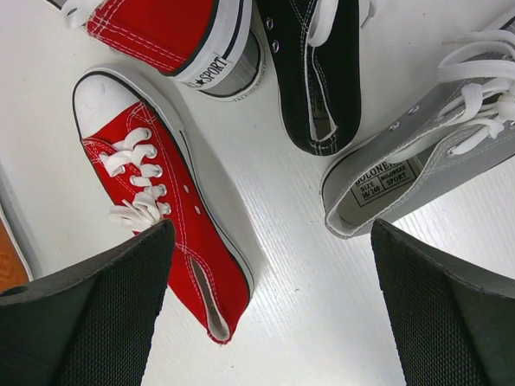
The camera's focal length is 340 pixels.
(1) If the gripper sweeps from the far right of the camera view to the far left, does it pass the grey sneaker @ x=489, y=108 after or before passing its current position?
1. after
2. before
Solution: 2
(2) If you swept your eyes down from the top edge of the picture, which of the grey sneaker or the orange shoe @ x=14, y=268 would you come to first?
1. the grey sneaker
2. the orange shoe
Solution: 1
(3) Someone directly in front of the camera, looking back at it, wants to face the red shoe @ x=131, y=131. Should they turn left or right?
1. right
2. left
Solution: 1
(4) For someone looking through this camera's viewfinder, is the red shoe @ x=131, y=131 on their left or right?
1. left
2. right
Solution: 1
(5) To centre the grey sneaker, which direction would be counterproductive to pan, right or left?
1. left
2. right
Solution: 1
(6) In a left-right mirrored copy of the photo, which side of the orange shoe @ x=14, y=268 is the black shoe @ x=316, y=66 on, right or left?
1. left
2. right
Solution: 1
